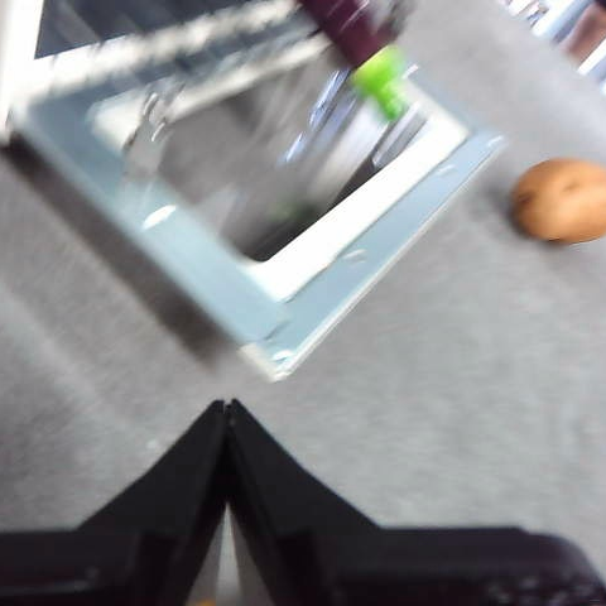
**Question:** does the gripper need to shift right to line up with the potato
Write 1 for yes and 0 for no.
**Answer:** 1

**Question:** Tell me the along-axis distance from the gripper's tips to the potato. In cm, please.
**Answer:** 30.2

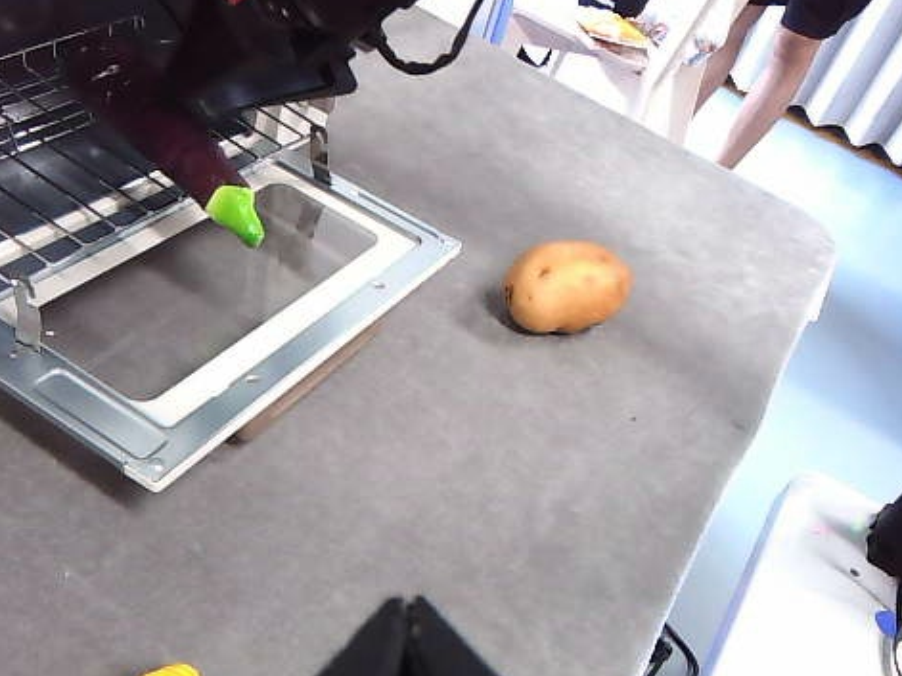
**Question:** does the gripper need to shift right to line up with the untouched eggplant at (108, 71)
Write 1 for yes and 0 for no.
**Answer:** 0

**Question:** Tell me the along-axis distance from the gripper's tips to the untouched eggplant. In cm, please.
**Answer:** 39.1

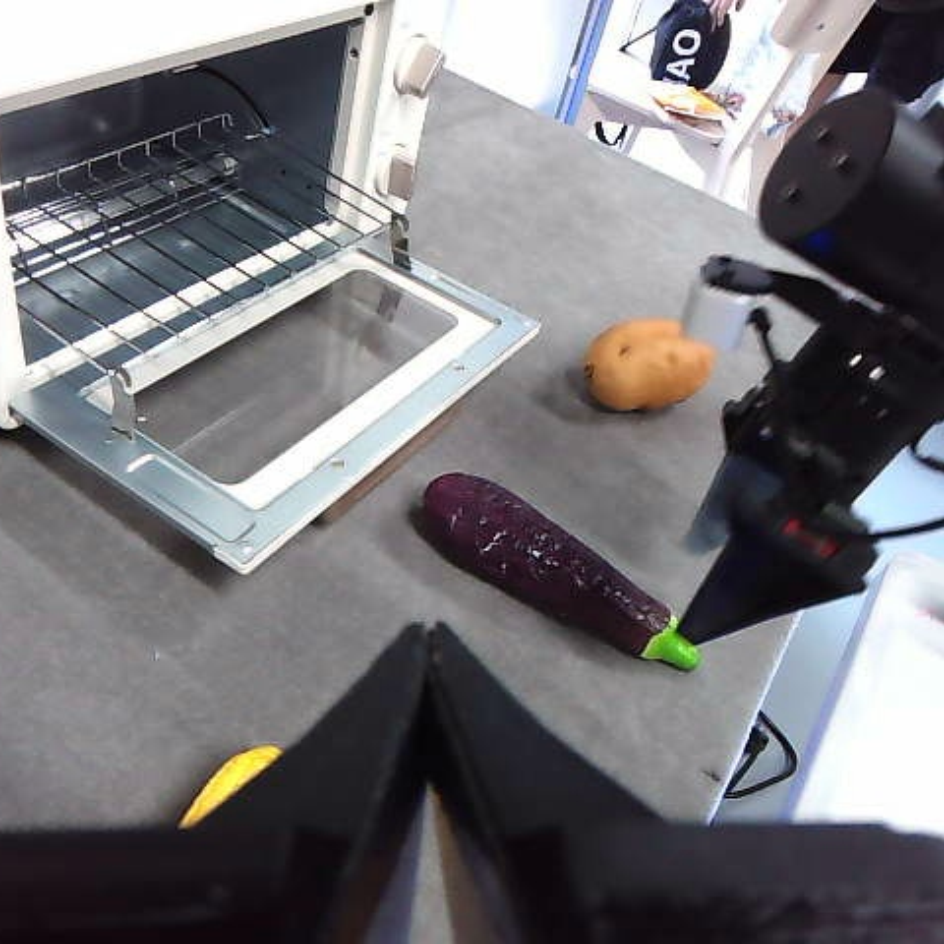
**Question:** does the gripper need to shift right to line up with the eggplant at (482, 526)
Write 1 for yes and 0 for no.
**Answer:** 1

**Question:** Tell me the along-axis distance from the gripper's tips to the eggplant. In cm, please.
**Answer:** 33.6

